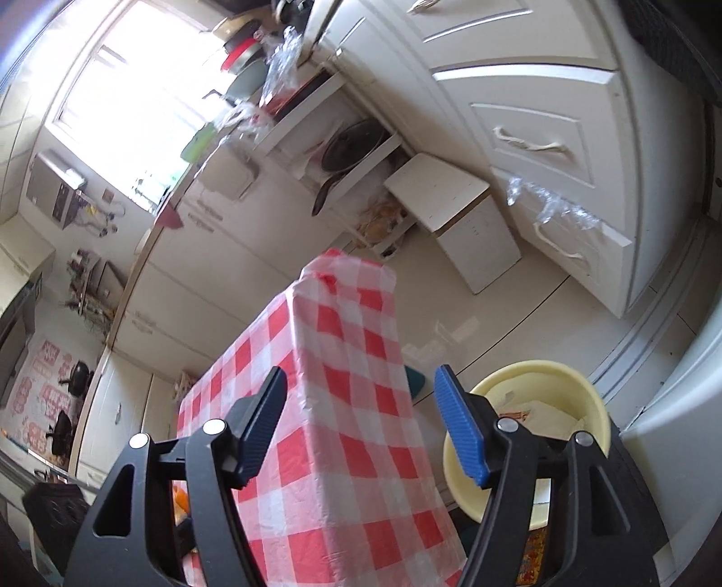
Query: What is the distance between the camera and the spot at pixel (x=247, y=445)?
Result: 72mm
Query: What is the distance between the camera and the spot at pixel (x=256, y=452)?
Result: 76mm
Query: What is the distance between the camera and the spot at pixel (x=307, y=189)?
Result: 1055mm
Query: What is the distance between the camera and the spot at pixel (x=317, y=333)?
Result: 414mm
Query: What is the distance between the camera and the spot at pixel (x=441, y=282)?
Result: 819mm
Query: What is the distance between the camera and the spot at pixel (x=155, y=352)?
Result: 1314mm
